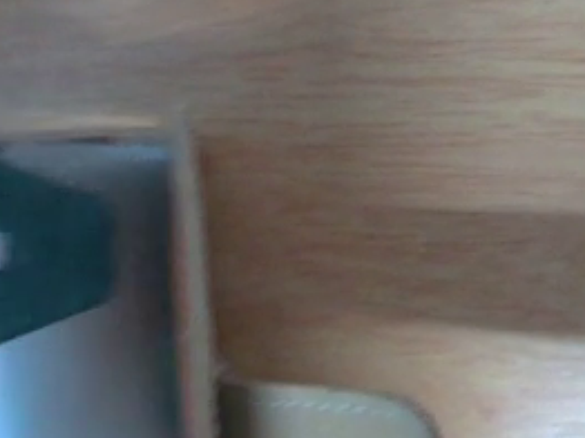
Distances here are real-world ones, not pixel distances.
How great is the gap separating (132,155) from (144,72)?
0.02 m

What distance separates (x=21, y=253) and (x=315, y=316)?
7.6cm

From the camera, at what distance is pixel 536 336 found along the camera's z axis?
161 millimetres

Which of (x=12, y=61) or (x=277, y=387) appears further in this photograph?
(x=12, y=61)

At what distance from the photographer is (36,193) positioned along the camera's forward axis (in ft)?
0.41

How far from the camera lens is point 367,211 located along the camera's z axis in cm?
17.9

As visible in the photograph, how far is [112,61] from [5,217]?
95 millimetres

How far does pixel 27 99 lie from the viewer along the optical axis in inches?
8.98

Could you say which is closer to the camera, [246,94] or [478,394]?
[478,394]

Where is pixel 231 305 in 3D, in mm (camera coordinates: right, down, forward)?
(-13, 20, 198)

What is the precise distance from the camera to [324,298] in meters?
0.19

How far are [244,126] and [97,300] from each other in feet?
0.24

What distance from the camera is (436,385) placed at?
0.17 meters

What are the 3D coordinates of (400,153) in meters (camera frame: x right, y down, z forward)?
(0.022, -0.013, 0.175)

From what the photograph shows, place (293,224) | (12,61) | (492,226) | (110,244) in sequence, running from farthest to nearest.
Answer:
(12,61) > (293,224) > (492,226) > (110,244)

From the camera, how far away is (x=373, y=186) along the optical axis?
0.585ft

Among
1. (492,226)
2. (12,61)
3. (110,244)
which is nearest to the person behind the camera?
(110,244)

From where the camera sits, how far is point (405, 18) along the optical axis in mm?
173

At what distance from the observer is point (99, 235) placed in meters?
0.13

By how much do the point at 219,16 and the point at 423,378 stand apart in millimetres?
88

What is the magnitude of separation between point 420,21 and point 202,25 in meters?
0.05

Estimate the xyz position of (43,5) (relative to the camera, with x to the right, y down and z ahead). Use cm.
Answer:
(-5.9, -5.0, 22.3)

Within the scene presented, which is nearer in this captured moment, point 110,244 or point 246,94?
point 110,244
